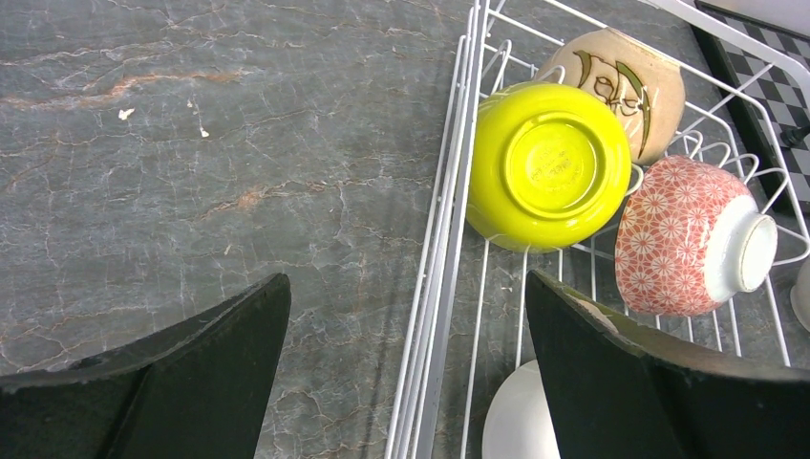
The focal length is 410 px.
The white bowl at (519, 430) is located 12 cm from the end effector's fingertips.
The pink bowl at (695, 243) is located 19 cm from the end effector's fingertips.
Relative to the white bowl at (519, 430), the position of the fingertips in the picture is higher.
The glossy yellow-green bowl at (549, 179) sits 12 cm from the gripper's fingertips.
